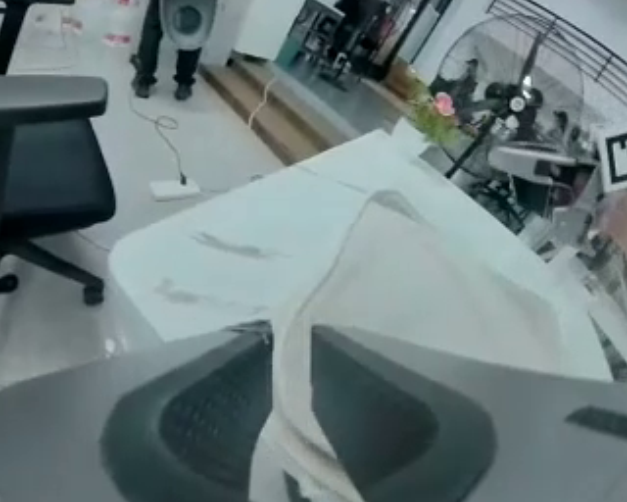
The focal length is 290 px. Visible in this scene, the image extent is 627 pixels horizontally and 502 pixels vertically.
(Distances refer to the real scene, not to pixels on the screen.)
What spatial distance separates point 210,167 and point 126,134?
19.46 inches

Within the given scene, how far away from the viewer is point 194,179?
1363 mm

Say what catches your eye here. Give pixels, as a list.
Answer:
- bunched towel (400, 259)

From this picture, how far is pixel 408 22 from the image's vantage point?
4327 mm

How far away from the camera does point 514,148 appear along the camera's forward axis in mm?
322

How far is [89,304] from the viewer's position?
77.6 cm

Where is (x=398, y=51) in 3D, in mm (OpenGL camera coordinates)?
(1756, 3789, -4840)

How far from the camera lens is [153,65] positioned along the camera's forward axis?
147.7 cm

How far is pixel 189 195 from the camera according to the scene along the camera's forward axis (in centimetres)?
126.4

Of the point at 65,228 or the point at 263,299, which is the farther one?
the point at 65,228

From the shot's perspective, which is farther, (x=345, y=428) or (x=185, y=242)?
(x=185, y=242)

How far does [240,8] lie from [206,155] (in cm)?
157.1

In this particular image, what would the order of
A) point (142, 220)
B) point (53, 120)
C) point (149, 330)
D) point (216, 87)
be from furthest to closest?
point (216, 87), point (142, 220), point (53, 120), point (149, 330)

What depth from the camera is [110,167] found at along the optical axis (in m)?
1.123

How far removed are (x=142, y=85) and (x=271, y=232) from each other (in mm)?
1928

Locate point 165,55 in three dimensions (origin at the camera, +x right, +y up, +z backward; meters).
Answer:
(-1.292, 1.657, -2.012)

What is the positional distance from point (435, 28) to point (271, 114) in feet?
18.092

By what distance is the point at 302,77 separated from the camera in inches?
107.03
